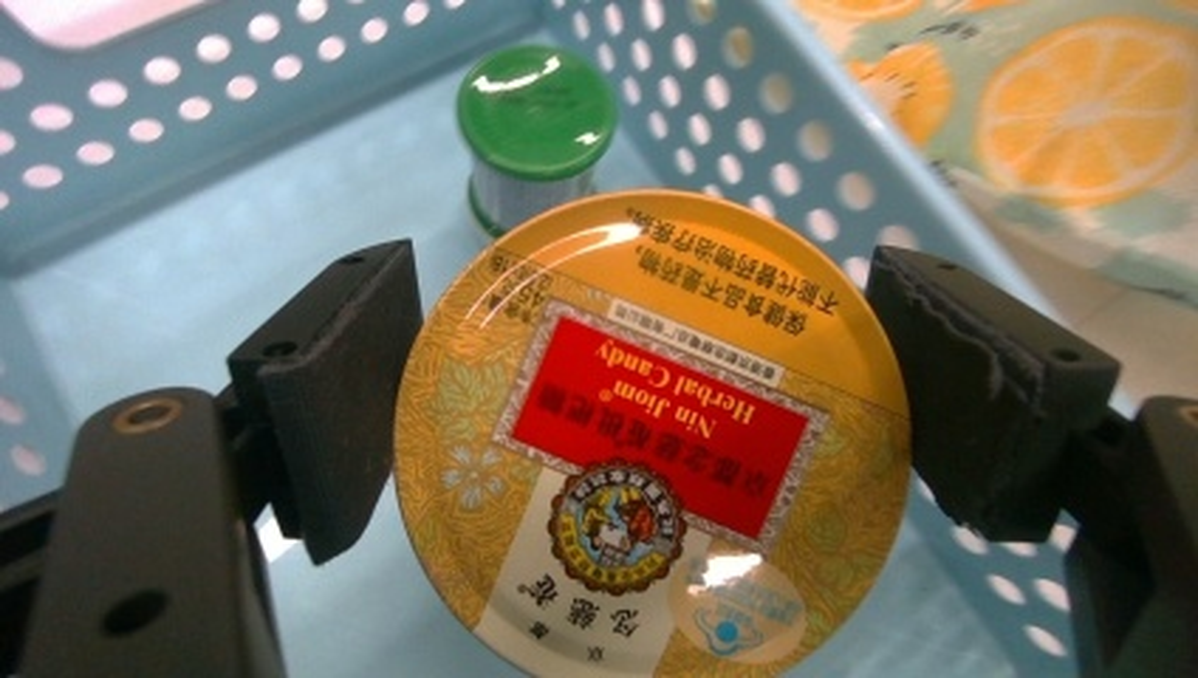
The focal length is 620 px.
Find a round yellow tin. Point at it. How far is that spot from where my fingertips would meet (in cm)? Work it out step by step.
Where the fingertips would meet: pixel (626, 312), depth: about 10.8 cm
Round yellow tin: pixel (654, 425), depth: about 7.3 cm
Ahead = object depth - fingertip depth = 7.3 - 10.8 = -3.5 cm
Right of the fingertips: about 0.2 cm
Down from the fingertips: about 1.5 cm
Straight-line distance = sqrt(ahead^2 + right^2 + down^2) = sqrt((-3.5)^2 + 0.2^2 + 1.5^2) = 3.8 cm
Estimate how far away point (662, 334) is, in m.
0.074
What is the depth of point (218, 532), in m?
0.049
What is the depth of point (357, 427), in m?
0.075
